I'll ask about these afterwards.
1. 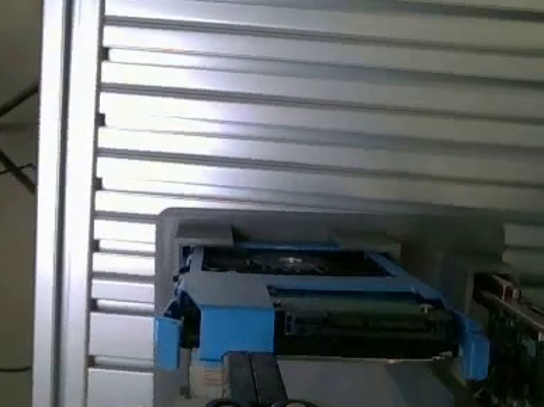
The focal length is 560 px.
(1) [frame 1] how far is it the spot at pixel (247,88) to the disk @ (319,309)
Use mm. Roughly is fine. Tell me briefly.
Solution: Around 174mm.
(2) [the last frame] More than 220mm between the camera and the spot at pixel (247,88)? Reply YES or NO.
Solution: YES.
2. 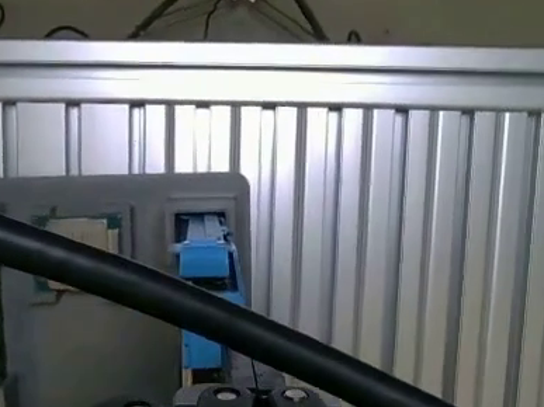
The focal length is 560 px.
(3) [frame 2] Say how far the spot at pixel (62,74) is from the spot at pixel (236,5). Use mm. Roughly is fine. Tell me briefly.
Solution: It's about 842mm.
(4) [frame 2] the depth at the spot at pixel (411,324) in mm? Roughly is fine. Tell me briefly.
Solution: Maybe 357mm.
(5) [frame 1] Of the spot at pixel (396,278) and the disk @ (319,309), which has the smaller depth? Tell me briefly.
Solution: The nearer one is the disk @ (319,309).
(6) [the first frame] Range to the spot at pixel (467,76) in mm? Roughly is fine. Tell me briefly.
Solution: It's about 350mm away.
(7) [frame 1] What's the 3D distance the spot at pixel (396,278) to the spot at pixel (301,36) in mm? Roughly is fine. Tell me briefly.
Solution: It comes to 162mm.
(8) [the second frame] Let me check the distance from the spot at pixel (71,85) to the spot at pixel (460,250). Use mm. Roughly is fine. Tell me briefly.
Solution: Somewhere around 261mm.
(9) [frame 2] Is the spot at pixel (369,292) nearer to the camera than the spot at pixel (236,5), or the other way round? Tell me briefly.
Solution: Pretty sure it's the spot at pixel (369,292).
